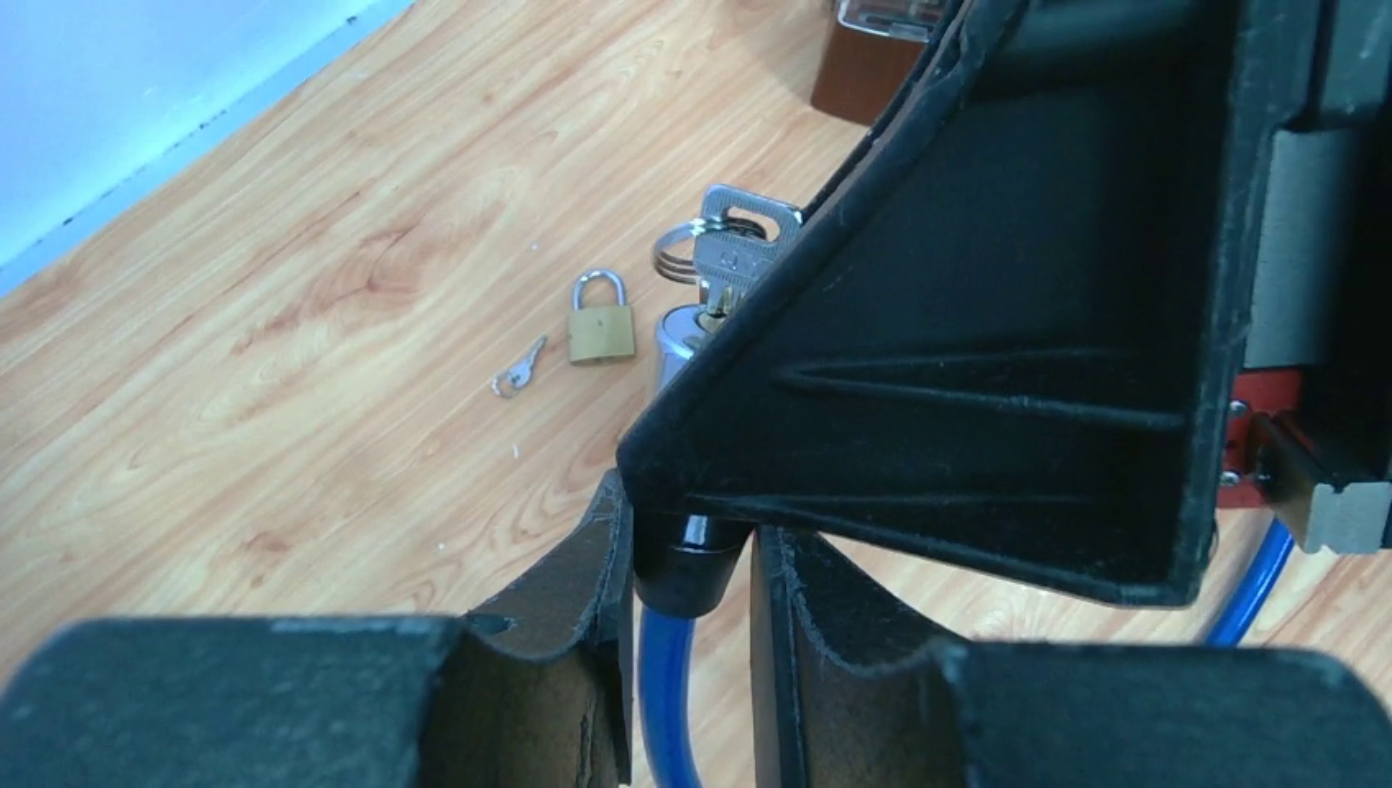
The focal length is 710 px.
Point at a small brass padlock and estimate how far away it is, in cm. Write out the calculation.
Pixel: (601, 324)
Edges: (570, 316), (631, 316)
Size in pixels = 631 - 570 = 61 px
Physical size ~ 3.5 cm
Depth = focal length * physical size / size in pixels = 710 * 3.5 / 61 = 40.7 cm
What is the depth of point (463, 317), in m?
0.42
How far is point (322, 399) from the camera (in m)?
0.41
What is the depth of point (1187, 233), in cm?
6.7
